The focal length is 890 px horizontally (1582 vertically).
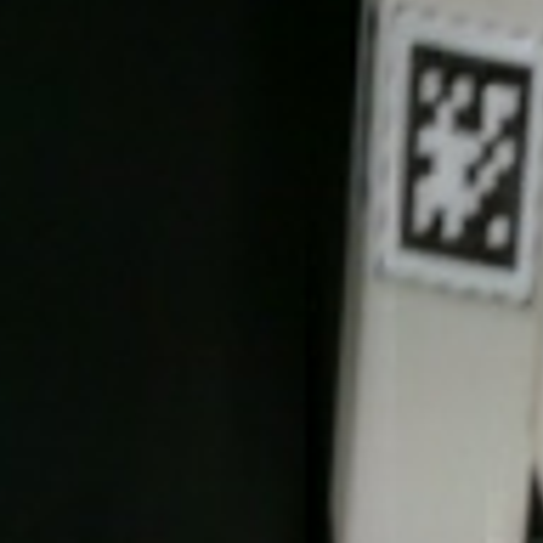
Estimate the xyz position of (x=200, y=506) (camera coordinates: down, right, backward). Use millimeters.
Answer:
(27, -14, -181)

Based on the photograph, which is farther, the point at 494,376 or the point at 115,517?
the point at 115,517

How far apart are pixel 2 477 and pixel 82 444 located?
16mm

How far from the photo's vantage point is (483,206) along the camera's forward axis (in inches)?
5.61

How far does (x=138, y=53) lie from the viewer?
0.17 m

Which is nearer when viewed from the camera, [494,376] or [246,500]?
[494,376]

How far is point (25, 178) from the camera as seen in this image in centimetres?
17.2

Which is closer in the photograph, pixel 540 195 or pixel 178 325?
pixel 540 195

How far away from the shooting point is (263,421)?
178 mm

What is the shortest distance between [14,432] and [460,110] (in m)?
0.10

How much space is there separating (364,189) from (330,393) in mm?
36

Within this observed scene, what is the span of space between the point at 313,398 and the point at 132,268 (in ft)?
0.12

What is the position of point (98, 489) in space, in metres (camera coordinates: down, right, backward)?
(0.024, -0.034, -0.182)

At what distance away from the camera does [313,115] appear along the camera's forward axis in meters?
0.17

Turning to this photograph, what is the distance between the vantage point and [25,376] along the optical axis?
0.18 m

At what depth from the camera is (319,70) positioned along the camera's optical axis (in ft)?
0.55

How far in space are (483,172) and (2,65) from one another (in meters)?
0.09

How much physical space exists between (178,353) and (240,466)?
0.059 feet

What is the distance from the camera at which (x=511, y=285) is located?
0.14m

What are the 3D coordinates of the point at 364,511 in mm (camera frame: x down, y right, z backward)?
(23, 16, -153)

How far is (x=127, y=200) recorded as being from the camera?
0.565ft
